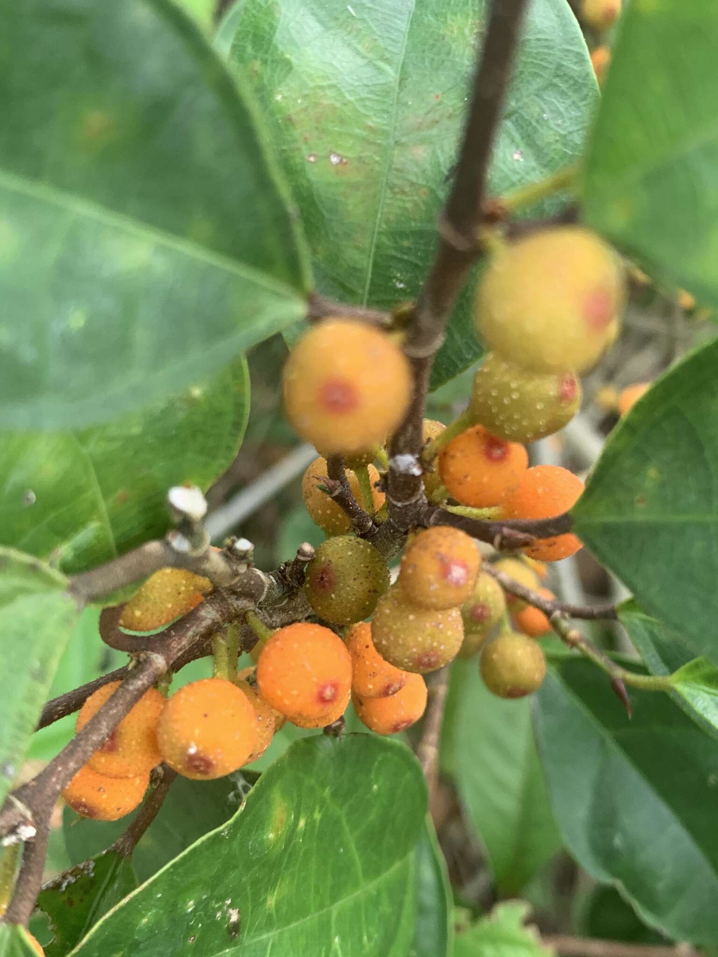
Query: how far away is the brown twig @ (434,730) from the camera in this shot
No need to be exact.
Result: 144 mm
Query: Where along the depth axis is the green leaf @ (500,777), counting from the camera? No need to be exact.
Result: 171 mm
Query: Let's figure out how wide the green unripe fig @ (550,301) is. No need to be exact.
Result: 10 mm
